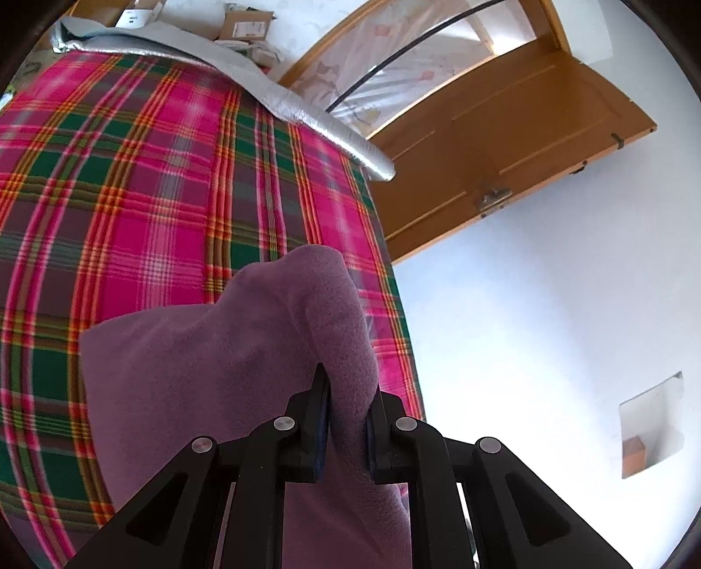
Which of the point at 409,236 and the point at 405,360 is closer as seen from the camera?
the point at 405,360

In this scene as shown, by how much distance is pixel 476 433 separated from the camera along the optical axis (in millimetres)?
1144

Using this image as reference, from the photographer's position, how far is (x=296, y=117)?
0.433 metres

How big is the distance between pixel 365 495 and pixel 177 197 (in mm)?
304

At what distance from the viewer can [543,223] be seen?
1006 mm

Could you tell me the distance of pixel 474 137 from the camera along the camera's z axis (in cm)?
108.0

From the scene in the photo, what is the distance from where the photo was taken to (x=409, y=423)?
0.079m

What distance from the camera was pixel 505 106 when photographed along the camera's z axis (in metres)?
0.950

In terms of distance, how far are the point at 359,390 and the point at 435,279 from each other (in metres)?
1.405

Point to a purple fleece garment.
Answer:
(228, 363)

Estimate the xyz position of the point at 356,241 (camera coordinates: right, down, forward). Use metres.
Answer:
(0.014, -0.099, 0.449)

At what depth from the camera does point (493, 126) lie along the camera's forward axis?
39.40 inches

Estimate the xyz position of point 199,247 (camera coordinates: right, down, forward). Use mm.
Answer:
(-150, -53, 239)

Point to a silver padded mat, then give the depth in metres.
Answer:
[316, 117], 0.459 metres

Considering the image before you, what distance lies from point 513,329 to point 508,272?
273 mm

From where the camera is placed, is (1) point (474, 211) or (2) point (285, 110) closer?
(2) point (285, 110)

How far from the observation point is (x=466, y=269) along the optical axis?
50.77 inches

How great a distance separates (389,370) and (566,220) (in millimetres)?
1207

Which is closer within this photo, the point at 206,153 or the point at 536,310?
the point at 206,153
